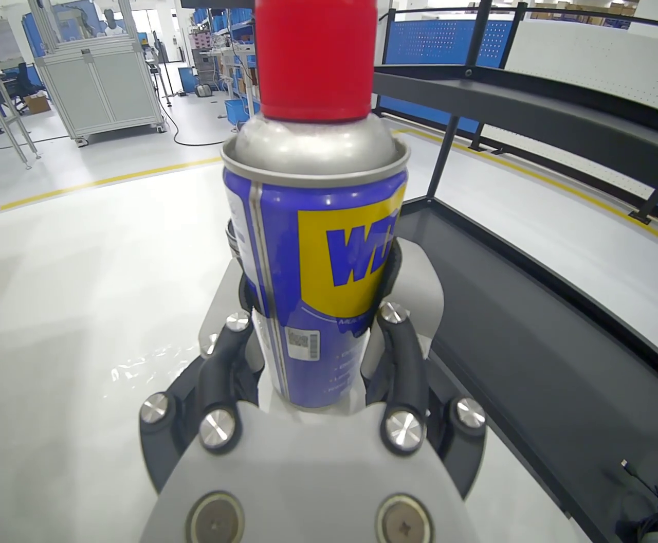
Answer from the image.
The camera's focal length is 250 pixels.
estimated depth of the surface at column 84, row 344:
19 centimeters
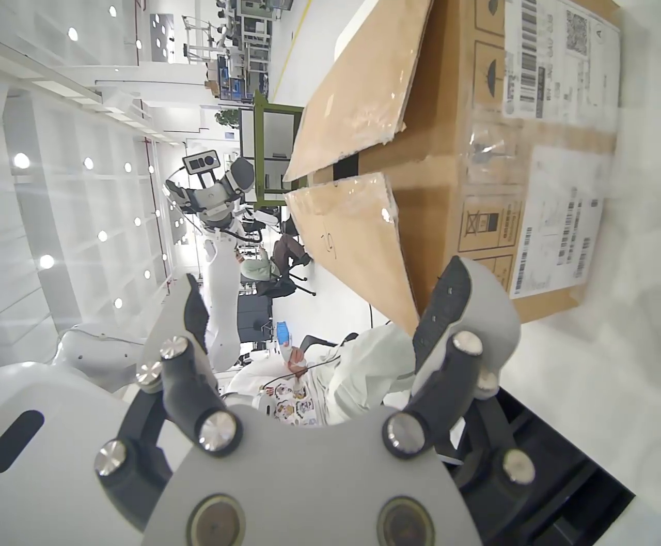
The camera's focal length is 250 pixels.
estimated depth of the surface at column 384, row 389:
68 centimeters
